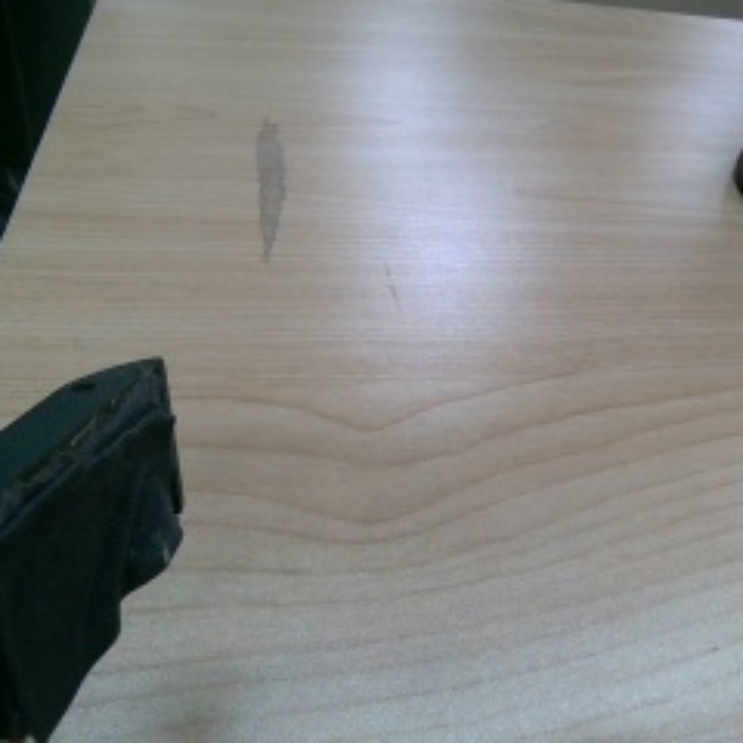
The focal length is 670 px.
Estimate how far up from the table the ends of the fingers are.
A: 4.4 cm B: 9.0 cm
A

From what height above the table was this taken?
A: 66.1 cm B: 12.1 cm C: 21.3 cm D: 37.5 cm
B

